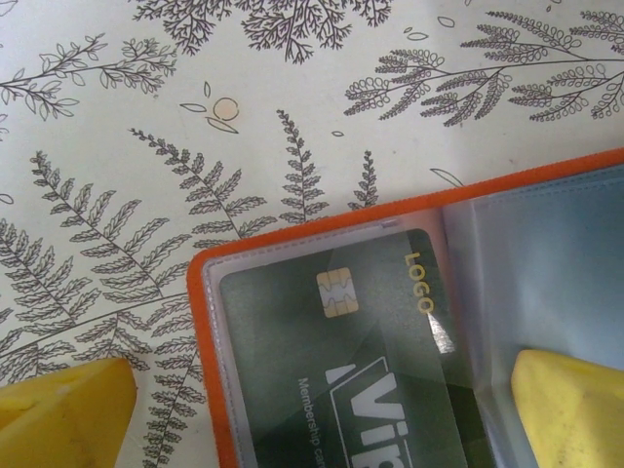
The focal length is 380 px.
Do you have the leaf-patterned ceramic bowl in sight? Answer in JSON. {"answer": false}
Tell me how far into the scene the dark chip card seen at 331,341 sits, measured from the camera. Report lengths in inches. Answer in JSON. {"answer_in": 3.7}
